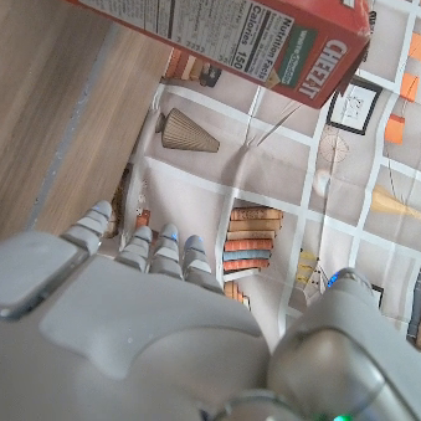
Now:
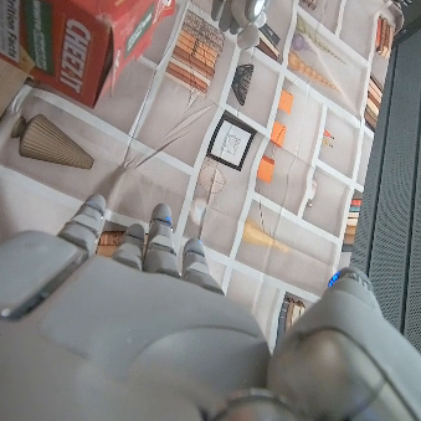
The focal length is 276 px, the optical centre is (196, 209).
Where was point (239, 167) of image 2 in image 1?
[362, 131]
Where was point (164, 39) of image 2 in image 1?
hidden
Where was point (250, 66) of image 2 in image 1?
[372, 14]
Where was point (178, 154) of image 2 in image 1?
[296, 126]
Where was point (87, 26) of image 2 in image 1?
[343, 43]
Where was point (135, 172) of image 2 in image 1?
[257, 149]
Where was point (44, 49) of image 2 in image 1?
[292, 67]
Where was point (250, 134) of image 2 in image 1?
[374, 93]
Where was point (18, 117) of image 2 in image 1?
[158, 114]
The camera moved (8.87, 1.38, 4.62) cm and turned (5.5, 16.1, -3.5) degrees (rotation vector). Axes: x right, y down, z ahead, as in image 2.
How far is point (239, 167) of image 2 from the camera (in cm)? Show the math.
In image 1: (362, 131)
Lens distortion: small, but non-square pixels can throw off triangulation
Depth by eye ~ 66.2 cm
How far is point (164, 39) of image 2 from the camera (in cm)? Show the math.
In image 1: hidden, so can't triangulate
Depth by eye ~ 62.0 cm
